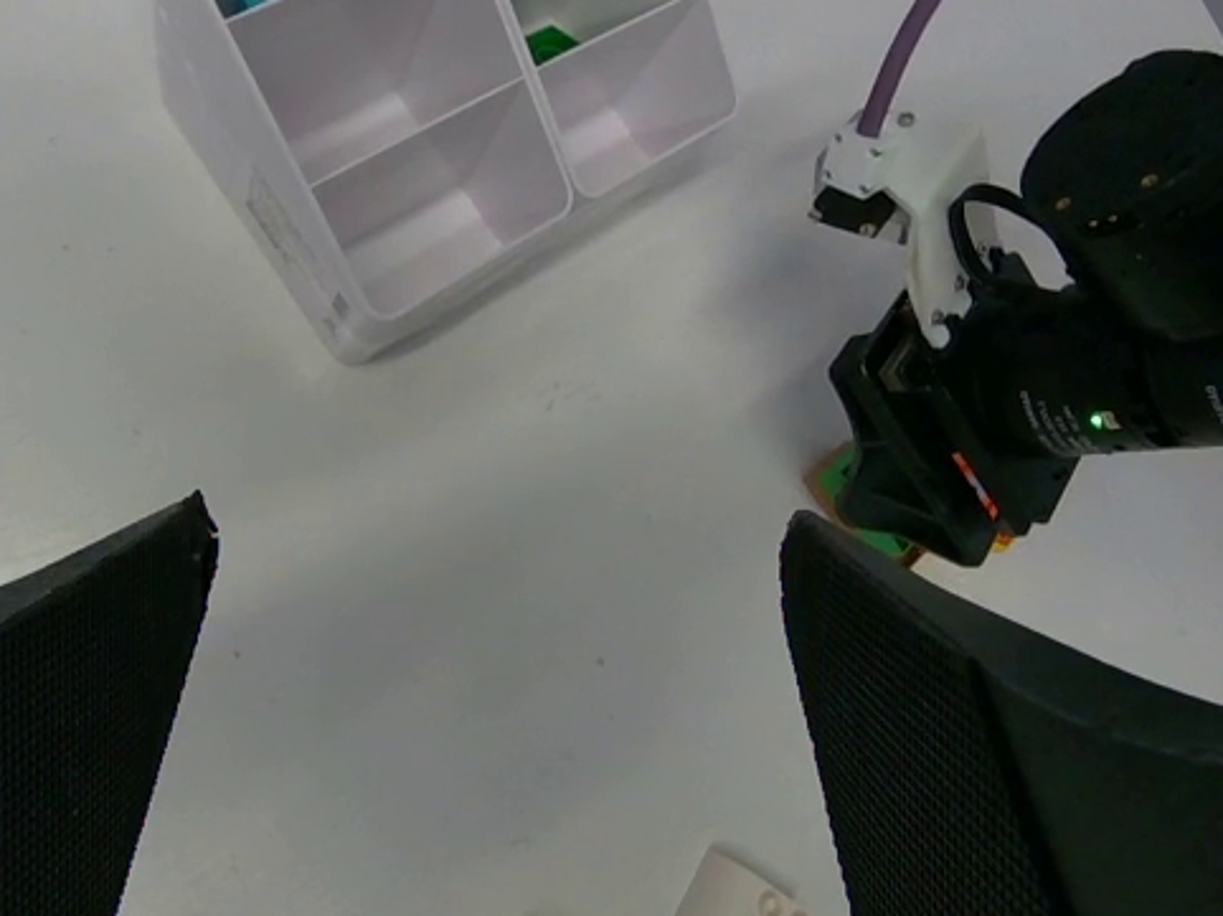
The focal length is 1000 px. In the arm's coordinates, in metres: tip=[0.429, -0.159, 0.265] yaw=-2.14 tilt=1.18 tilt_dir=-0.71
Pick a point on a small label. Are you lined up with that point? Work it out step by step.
Small label: at (267, 209)
Spot straight below the gripper: (304, 622)
Gap right in the picture ≈ -0.029 m
Gap up in the picture ≈ 0.144 m
Picture right, in the arm's axes = (cos(yaw), sin(yaw)) = (cos(-2.14), sin(-2.14)) = (-0.539, -0.842)
Picture up, in the arm's axes = (-sin(yaw), cos(yaw)) = (0.842, -0.539)
Move = gap right · picture right + gap up · picture up = -0.029 · (-0.539, -0.842) + 0.144 · (0.842, -0.539) = (0.137, -0.053) m
Goal = tip + move = (0.429, -0.159) + (0.137, -0.053) = (0.566, -0.212) m
Length of the move = √(0.137² + (-0.053)²) = 0.147 m
Lined up (within 0.02 m)? 0.147 ≥ 0.02, so no
